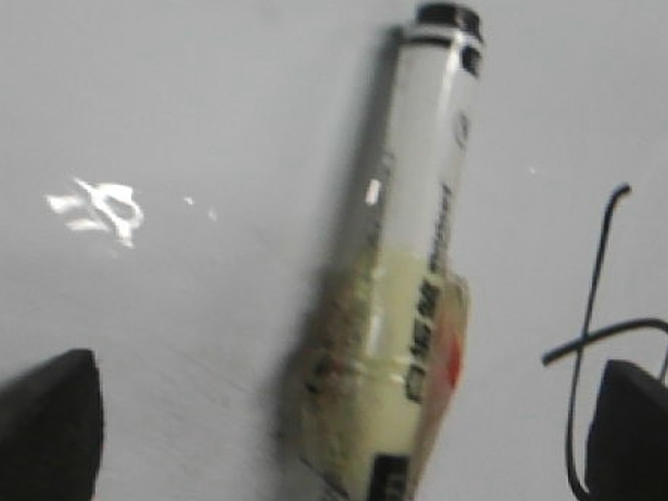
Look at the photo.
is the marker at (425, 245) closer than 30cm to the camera yes
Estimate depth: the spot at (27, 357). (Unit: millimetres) Maybe 124mm.
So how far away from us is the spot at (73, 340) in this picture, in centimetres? I'd say 12.7cm.
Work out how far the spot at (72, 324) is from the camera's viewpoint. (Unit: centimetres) The camera is 12.6cm from the spot at (72, 324).
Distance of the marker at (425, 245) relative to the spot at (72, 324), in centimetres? It's about 6.3cm.
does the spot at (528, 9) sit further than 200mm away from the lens no
